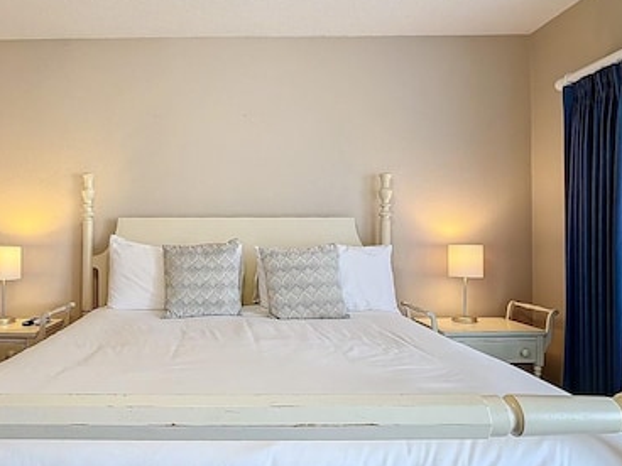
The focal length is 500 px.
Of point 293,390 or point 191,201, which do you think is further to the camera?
point 191,201

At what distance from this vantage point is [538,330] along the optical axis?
2.95 meters

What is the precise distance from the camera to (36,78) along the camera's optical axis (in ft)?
9.44

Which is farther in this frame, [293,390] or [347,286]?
[347,286]

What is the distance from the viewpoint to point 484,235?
3.29 metres

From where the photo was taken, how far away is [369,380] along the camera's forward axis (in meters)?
1.44

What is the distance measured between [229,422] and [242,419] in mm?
23

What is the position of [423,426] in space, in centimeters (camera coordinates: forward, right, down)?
(84, 17, 31)

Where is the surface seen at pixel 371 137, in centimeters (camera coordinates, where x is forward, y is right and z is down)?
(318, 34, -58)

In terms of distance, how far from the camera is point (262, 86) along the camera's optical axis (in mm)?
3081

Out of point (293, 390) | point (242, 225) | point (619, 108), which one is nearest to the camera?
point (293, 390)

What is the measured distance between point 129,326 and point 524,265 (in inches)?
94.5

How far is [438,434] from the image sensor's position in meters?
0.85

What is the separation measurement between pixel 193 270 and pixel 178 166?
82 centimetres

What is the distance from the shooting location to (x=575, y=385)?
8.89ft

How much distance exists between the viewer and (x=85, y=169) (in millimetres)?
2921

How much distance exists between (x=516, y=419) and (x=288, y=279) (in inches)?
66.9

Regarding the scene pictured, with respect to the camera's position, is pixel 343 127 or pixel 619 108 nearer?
pixel 619 108

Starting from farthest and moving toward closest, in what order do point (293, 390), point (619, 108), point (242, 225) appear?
point (242, 225) > point (619, 108) > point (293, 390)

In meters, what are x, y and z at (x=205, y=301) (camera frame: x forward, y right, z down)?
(2.44, -0.53, 0.34)

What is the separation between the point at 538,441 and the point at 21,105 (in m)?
3.10

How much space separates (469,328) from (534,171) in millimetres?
1098

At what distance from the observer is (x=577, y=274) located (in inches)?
107
